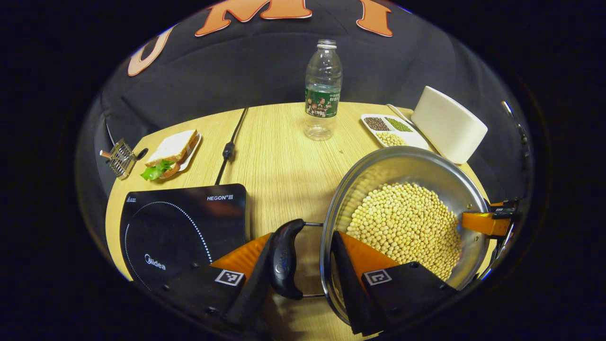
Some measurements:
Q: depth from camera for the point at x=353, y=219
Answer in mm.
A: 177
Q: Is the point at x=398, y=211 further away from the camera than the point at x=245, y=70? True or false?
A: False.
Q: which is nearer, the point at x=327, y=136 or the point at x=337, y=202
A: point at x=337, y=202
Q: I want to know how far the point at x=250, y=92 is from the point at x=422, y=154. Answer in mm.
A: 501
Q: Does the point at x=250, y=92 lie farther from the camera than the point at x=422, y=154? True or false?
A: True.
